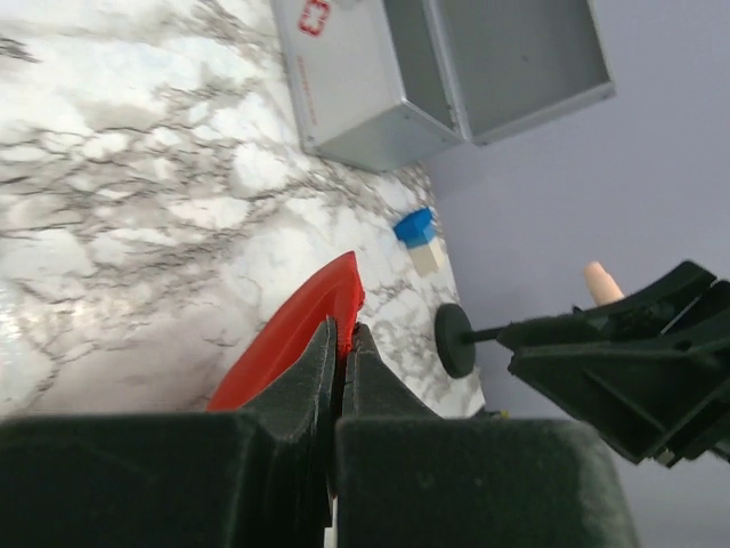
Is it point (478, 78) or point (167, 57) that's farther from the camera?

point (478, 78)

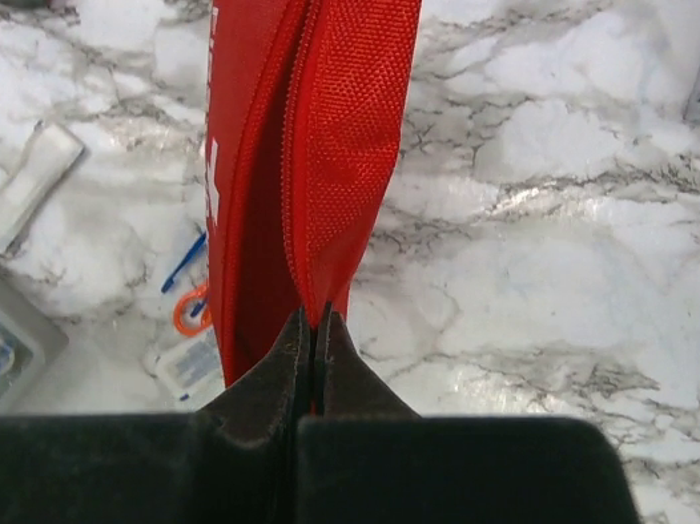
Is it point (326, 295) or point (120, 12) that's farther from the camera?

point (120, 12)

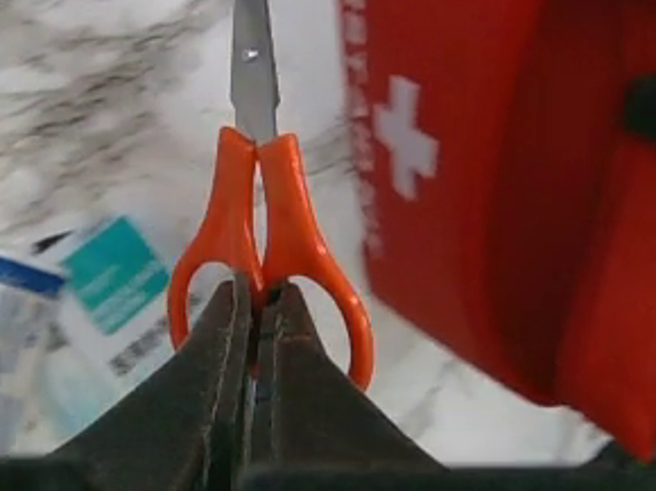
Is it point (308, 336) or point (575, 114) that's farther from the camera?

point (575, 114)

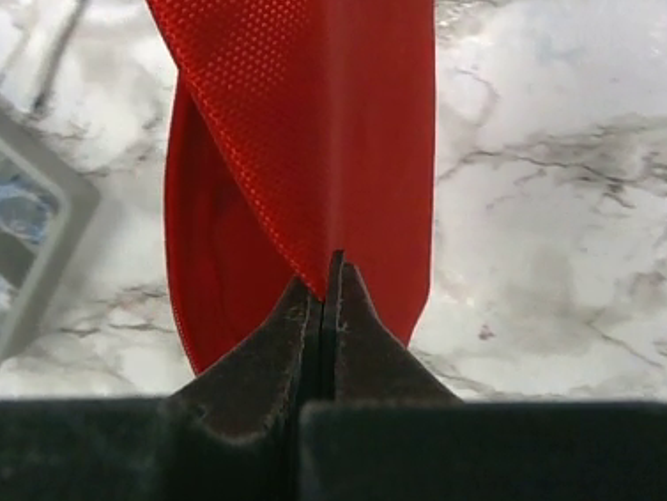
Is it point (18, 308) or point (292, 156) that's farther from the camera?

point (18, 308)

